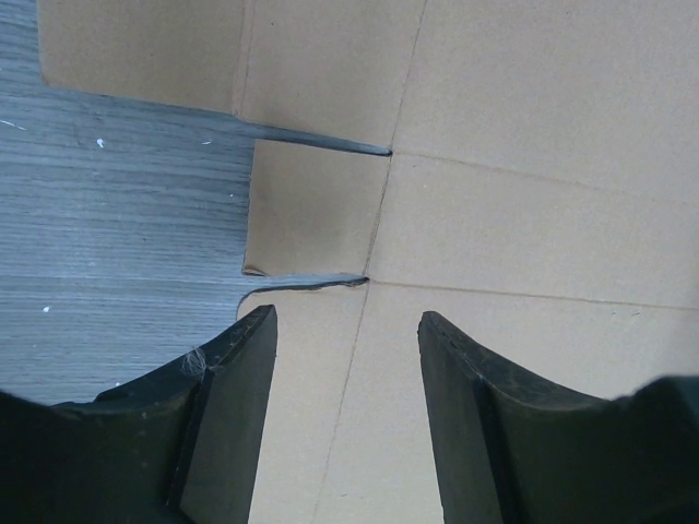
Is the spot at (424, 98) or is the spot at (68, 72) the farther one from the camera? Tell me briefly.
The spot at (424, 98), by depth.
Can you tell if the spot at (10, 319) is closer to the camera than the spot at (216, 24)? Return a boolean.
false
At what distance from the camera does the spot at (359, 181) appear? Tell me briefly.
Roughly 0.181 m from the viewpoint.
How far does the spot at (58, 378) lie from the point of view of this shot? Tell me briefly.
Roughly 0.185 m from the viewpoint.
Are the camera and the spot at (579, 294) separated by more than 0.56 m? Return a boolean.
false
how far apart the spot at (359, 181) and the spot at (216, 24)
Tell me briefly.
Looks like 0.078 m.
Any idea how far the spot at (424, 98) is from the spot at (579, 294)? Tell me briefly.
Roughly 0.143 m in a straight line.
